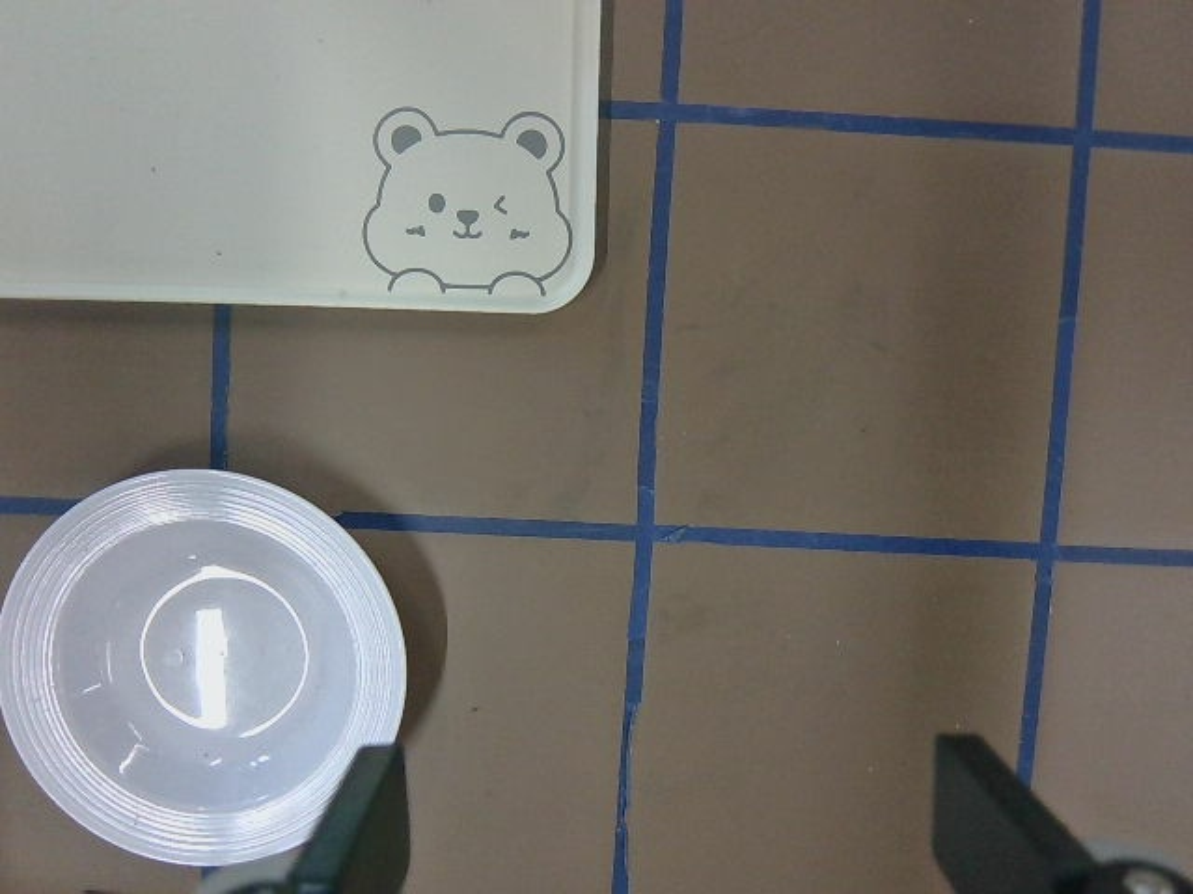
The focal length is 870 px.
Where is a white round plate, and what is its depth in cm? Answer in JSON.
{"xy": [205, 650], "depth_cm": 50.2}
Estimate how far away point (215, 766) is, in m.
0.50
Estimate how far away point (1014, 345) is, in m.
0.50
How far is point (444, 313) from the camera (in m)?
0.49
